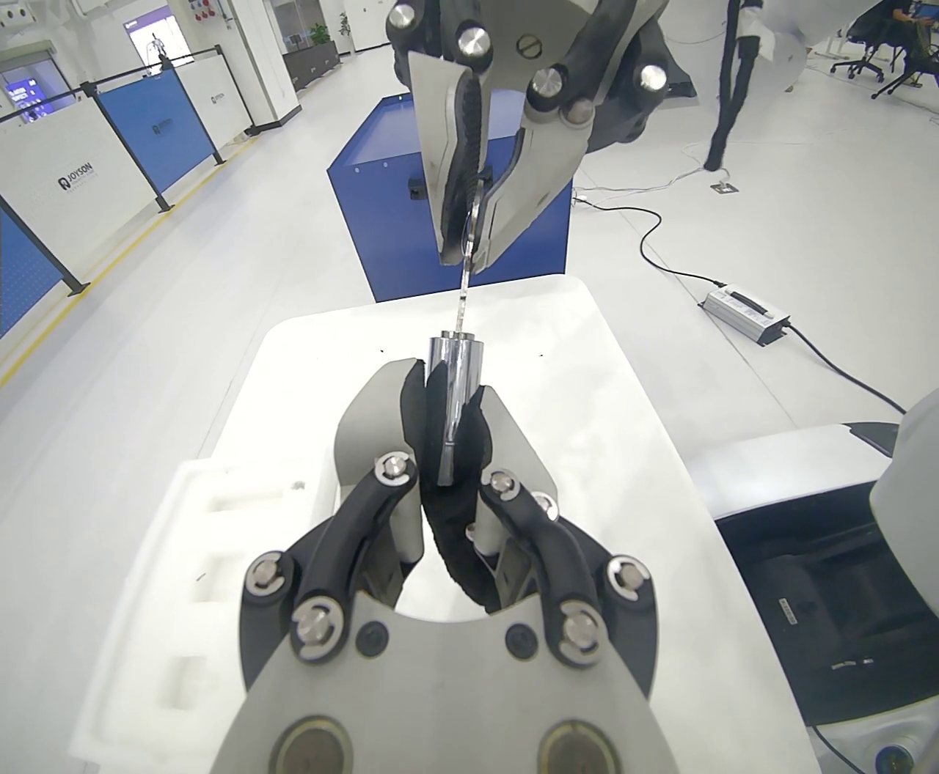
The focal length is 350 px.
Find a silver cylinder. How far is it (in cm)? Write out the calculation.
Pixel: (458, 353)
Opposite edges: (445, 485), (457, 333)
Apparent span = sqrt((457 - 445)^2 + (485 - 333)^2) = 152 px
Physical span: about 4.9 cm
Depth = focal length * physical span / apparent span = 350 * 4.9 / 152 = 11.3 cm
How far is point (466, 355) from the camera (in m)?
0.116
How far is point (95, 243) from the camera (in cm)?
260.8
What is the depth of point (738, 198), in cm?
193.4
